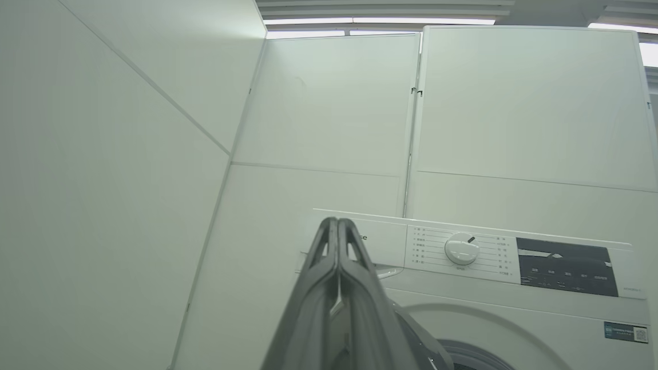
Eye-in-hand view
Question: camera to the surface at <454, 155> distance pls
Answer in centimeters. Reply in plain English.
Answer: The surface at <454, 155> sits about 93.3 cm away.

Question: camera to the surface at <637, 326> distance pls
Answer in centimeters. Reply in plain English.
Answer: The surface at <637, 326> sits about 38.2 cm away.

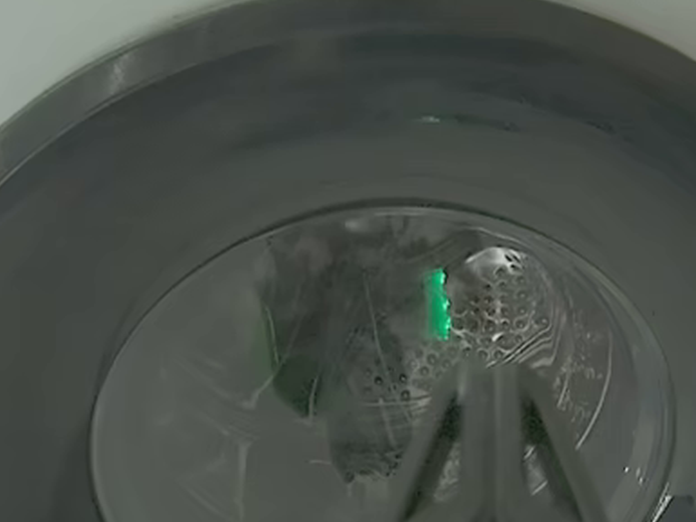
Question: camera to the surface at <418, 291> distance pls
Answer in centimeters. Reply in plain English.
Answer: The surface at <418, 291> sits about 43.9 cm away.

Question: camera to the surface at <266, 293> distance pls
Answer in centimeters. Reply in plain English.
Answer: The surface at <266, 293> sits about 42.5 cm away.

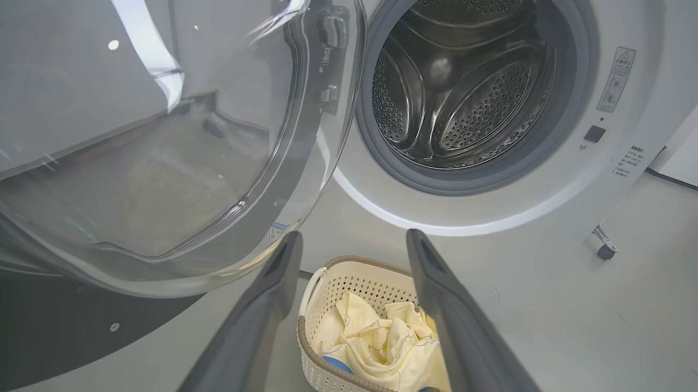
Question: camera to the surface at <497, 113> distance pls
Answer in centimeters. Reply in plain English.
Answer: The surface at <497, 113> sits about 39.5 cm away.

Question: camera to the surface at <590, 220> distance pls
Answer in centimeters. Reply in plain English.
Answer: The surface at <590, 220> sits about 40.6 cm away.

